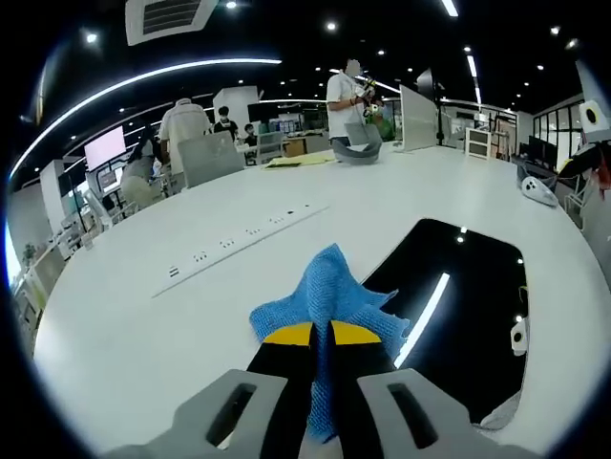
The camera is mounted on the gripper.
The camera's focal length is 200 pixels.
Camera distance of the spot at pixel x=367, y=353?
Approx. 0.2ft.
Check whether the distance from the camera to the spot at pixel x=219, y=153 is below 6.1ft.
Yes.
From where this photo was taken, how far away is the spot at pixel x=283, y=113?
Approx. 17.6ft.
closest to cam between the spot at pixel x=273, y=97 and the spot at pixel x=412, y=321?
The spot at pixel x=412, y=321.
